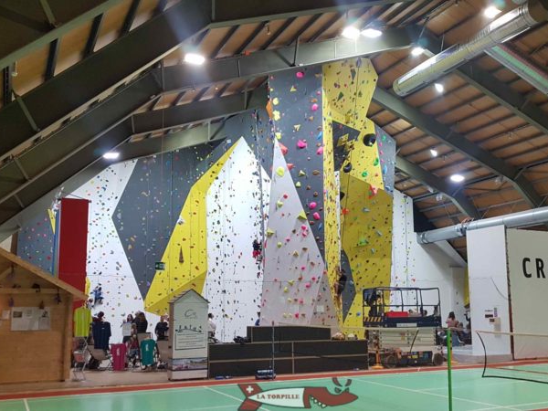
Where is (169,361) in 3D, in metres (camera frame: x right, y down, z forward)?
(-2.34, 3.50, 13.12)

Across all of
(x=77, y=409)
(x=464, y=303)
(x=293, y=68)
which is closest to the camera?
(x=77, y=409)

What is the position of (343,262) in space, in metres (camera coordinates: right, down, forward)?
(2.61, 2.13, 21.50)

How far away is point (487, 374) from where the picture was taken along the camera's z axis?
1336 centimetres

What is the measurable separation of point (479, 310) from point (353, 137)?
681cm

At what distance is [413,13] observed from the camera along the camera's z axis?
17289mm

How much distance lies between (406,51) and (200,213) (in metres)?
9.55

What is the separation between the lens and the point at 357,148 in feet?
64.7

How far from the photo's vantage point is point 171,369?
12.9m

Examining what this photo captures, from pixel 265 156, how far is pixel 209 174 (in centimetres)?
421

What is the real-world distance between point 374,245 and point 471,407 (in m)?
12.9

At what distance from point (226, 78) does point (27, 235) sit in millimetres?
9206

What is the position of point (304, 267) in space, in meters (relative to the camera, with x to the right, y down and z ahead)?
(0.86, 1.72, 16.17)

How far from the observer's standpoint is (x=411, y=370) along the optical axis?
14908mm

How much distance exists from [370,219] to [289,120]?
6044mm

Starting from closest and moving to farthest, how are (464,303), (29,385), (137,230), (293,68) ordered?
(29,385) → (293,68) → (137,230) → (464,303)

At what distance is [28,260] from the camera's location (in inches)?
763

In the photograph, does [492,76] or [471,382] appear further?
[492,76]

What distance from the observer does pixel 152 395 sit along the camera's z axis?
35.0 feet

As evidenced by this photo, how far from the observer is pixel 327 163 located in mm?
16777

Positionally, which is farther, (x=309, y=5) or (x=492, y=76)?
(x=492, y=76)

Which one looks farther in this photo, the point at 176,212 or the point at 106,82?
the point at 176,212

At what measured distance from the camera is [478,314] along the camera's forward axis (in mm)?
18007
